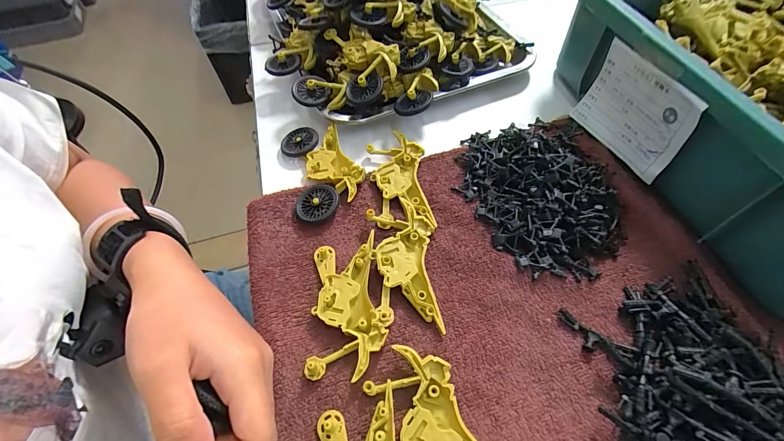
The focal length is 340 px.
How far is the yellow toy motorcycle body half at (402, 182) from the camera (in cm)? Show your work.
Endpoints: (393, 131), (409, 225)
True span ~ 8.5 cm
Span in pixels = sqrt((409 - 393)**2 + (225 - 131)**2) = 95 px
Distance from the camera = focal length * true span / span in pixels = 340 * 8.5 / 95 = 30.4 cm
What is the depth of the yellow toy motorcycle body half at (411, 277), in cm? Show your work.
Endpoints: (419, 220), (438, 330)
True span ~ 8.5 cm
Span in pixels = sqrt((438 - 419)**2 + (330 - 220)**2) = 112 px
Distance from the camera = focal length * true span / span in pixels = 340 * 8.5 / 112 = 25.8 cm
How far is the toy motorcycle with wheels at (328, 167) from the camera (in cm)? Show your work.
Endpoints: (302, 127), (321, 223)
True span ~ 9.0 cm
Span in pixels = sqrt((321 - 302)**2 + (223 - 127)**2) = 98 px
Distance from the camera = focal length * true span / span in pixels = 340 * 9.0 / 98 = 31.2 cm
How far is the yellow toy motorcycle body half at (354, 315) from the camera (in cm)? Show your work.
Endpoints: (372, 229), (359, 379)
True span ~ 10.7 cm
Span in pixels = sqrt((372 - 359)**2 + (379 - 229)**2) = 151 px
Distance from the camera = focal length * true span / span in pixels = 340 * 10.7 / 151 = 24.1 cm
